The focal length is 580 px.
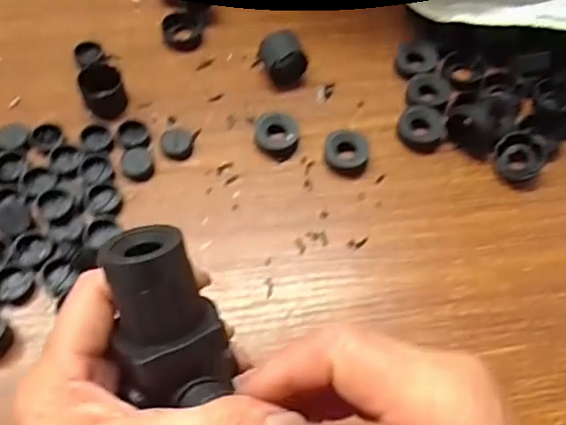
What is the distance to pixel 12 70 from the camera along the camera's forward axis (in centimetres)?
41.2

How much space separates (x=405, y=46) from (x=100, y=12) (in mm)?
232

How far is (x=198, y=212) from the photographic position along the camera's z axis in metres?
0.358

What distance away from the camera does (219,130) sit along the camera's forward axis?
0.392 metres

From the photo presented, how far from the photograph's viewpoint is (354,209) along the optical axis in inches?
14.33

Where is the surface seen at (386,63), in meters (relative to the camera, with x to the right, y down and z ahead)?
(0.075, -0.109, 0.421)

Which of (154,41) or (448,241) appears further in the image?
(154,41)

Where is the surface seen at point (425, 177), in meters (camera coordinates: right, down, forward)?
(0.092, -0.023, 0.375)

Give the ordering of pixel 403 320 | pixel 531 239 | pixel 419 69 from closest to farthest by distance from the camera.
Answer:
pixel 403 320 → pixel 531 239 → pixel 419 69

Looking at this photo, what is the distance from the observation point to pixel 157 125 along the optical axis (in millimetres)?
389

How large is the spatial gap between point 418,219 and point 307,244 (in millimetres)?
72

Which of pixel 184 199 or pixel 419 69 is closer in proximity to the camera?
pixel 184 199

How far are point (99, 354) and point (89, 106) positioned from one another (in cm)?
22.5

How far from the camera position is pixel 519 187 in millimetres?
373

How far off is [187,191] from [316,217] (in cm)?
8.3

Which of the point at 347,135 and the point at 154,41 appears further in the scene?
the point at 154,41

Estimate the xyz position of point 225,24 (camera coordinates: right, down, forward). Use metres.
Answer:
(-0.044, -0.143, 0.440)

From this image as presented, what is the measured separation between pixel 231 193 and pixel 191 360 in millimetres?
173

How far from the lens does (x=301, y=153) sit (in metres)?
0.383

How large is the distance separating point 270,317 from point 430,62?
0.723 ft

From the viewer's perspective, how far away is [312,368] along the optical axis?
202mm

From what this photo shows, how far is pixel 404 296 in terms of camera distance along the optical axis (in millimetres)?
331

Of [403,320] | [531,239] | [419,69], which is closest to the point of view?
[403,320]
